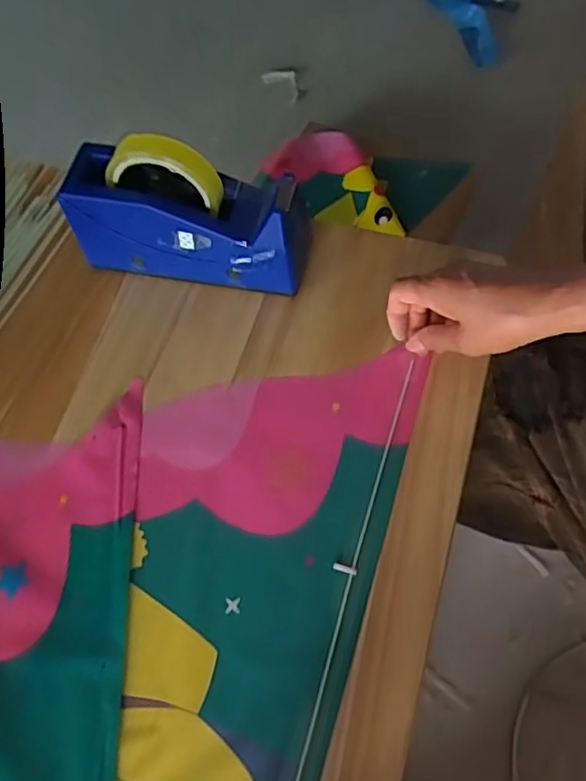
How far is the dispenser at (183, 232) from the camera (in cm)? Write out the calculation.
Endpoints: (57, 196), (310, 243)
Actual size ≈ 22.0 cm
Size in the image = √((310 - 57)² + (243 - 196)²) = 257 px
Focal length ≈ 630 px
Distance = focal length × actual size / size in the image = 630 × 22.0 / 257 = 53.9 cm
